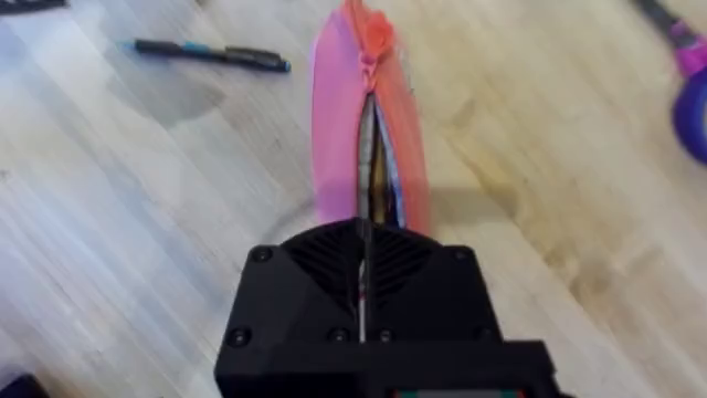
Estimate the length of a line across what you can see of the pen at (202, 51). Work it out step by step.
True size ≈ 13.1 cm
Edge pixels: (134, 42), (289, 64)
Size in the image = √((289 − 134)² + (64 − 42)²) = 157 px
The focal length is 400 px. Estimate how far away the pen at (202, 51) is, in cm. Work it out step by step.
Distance = focal length × true size / size in the image = 400 × 13.1 / 157 = 33.4 cm
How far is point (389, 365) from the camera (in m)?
0.109
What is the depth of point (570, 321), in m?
0.362
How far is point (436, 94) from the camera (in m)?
0.355
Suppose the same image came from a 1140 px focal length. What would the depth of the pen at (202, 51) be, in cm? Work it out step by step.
Distance = focal length × true size / size in the image = 1140 × 13.1 / 157 = 95.1 cm
